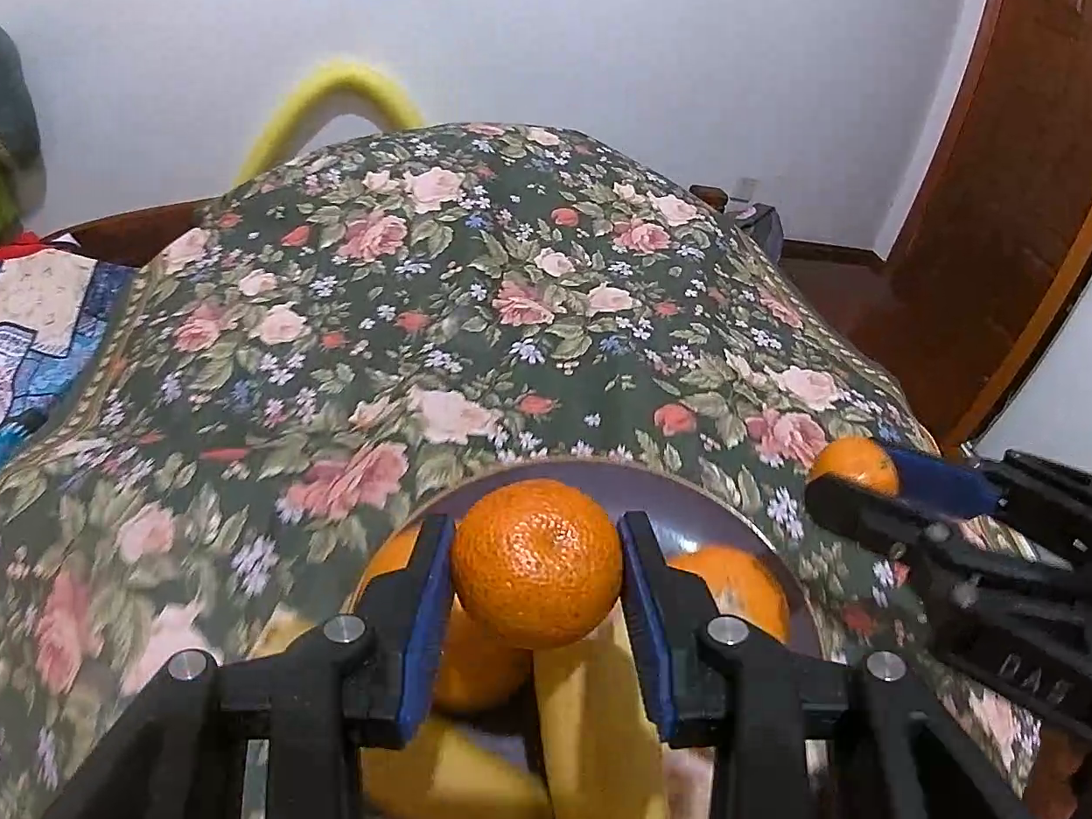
**Question:** Moving straight at a fixed speed, which of the orange at x=535, y=556 or the tangerine at x=861, y=461 would take the camera fewer seconds to touch?
**Answer:** The orange.

**Question:** Suppose the frame were flipped horizontally; would the tangerine at x=861, y=461 then be leftward of the orange at x=535, y=556?
**Answer:** Yes.

**Question:** Which half of the picture (right or left) would you mask so that the tangerine at x=861, y=461 stays visible?
**Answer:** Left.

**Question:** At a constant speed, which of the tangerine at x=861, y=461 or the orange at x=535, y=556 would the camera reach sooner if heading straight for it?
**Answer:** The orange.

